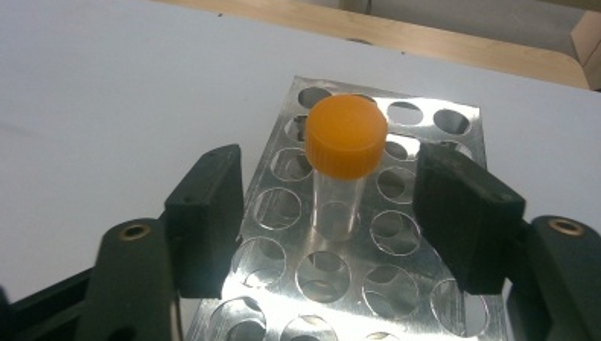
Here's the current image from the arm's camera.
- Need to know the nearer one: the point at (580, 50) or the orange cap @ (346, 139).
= orange cap @ (346, 139)
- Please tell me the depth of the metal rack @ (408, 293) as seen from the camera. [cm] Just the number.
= 11.4
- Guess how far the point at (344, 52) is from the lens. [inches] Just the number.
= 13.0
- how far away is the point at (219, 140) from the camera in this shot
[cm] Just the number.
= 25.3
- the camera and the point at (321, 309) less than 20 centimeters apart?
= yep
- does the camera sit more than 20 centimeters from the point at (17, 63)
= yep
